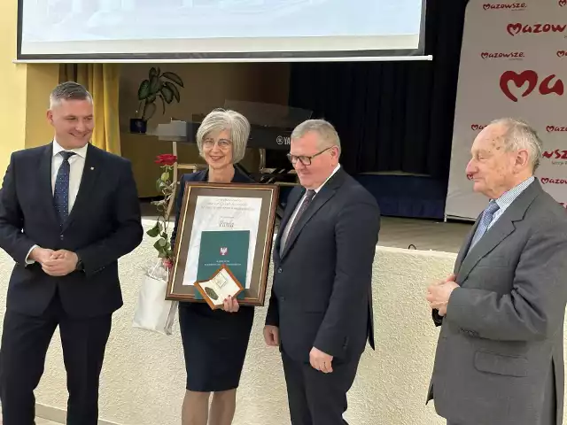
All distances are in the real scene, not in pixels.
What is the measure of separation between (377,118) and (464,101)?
1508mm

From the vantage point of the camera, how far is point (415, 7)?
2.63 meters

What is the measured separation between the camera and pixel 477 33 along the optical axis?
6.09 metres

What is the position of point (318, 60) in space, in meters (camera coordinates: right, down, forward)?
(0.16, -0.70, 2.84)

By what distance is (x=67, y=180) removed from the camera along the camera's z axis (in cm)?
237

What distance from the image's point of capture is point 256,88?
807 cm

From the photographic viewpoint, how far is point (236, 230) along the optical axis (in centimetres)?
229

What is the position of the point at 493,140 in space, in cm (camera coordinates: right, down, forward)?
(55, -19, 162)

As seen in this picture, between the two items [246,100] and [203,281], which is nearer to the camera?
[203,281]

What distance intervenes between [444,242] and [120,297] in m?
2.53

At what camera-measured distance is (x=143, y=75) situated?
19.3 ft

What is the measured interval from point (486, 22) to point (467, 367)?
5.15 meters

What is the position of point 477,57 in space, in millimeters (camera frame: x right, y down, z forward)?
(1941, -1550, 6145)

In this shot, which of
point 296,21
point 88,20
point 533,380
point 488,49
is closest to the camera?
point 533,380

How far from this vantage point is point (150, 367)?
10.6ft

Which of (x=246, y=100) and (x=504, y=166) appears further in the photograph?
(x=246, y=100)

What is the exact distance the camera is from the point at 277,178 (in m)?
5.44

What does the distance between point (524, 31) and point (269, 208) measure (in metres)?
4.57

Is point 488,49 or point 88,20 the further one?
point 488,49

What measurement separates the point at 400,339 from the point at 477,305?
1.17 metres

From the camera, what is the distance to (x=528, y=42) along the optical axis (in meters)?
5.78

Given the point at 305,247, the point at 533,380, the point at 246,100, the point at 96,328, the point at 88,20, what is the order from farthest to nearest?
1. the point at 246,100
2. the point at 88,20
3. the point at 96,328
4. the point at 305,247
5. the point at 533,380

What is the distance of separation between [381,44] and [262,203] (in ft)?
3.17
